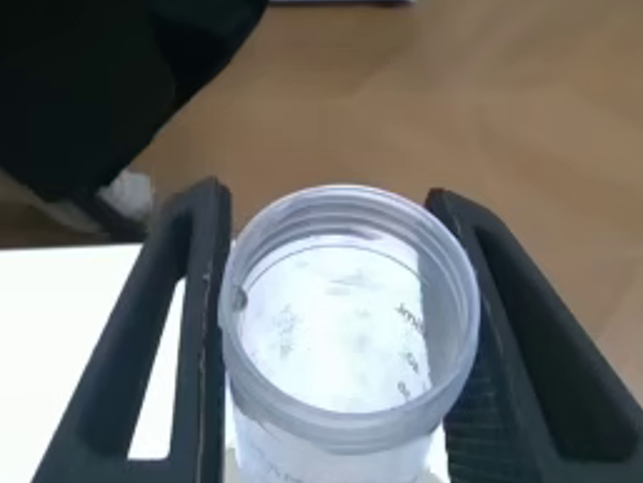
Point (514, 143) lies at roughly 145 centimeters from the camera.
Point (569, 259) appears at a camera distance of 130 centimeters.
Relative to point (379, 178), point (569, 43) is further back by 29 centimeters.
The distance from the camera to point (351, 13) minus the distance to point (183, 18) comes out to 80 centimeters.
The z-distance from the camera to point (43, 156) is 85 centimeters.
